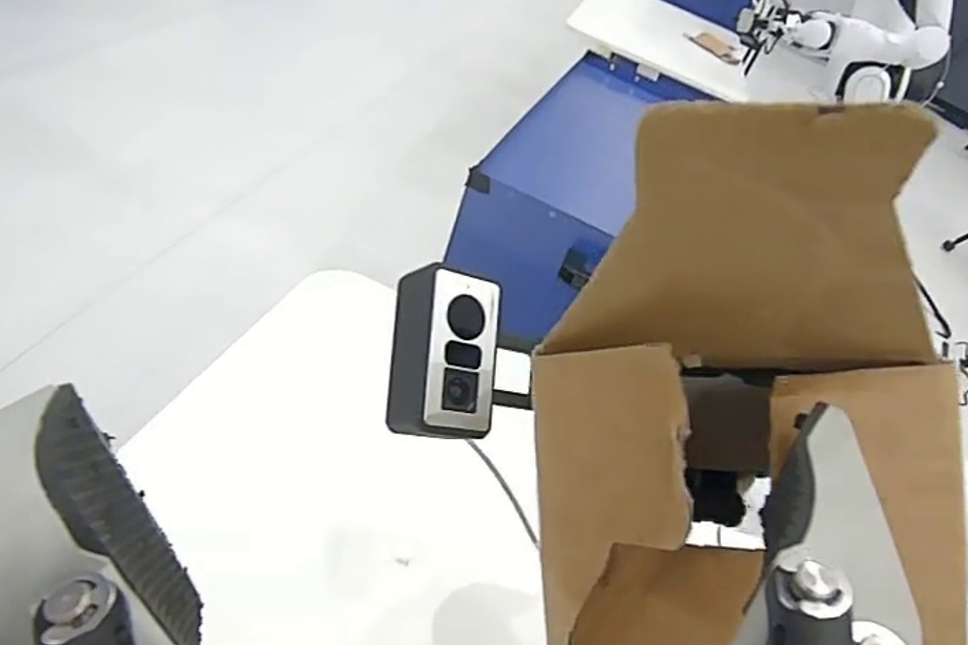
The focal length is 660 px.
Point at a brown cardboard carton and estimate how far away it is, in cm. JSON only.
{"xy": [761, 247], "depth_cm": 10.1}
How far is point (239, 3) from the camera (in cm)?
288.0
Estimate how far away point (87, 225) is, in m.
1.646
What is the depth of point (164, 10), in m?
2.611
